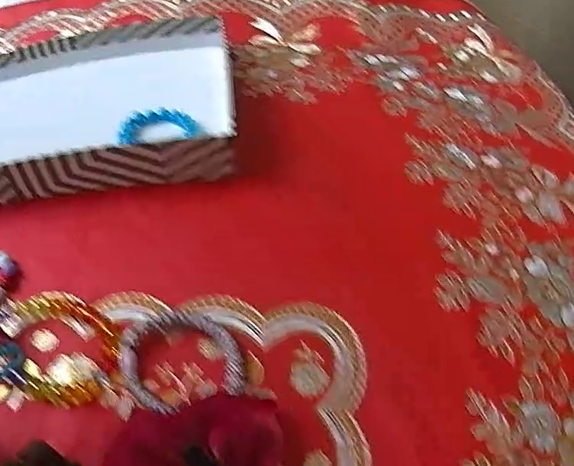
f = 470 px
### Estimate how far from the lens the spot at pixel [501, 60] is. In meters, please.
0.464

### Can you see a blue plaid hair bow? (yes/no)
No.

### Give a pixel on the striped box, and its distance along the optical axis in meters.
[37, 181], 0.276 meters

